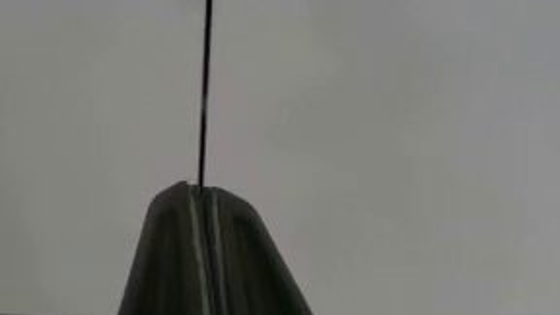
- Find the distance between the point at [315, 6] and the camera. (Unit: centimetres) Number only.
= 44.3
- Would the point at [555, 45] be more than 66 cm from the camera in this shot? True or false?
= false
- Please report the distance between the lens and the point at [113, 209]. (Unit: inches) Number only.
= 22.8
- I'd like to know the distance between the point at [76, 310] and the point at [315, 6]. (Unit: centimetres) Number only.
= 45.9
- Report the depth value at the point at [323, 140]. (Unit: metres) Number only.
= 0.535
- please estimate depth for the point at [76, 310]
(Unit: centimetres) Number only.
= 70.4
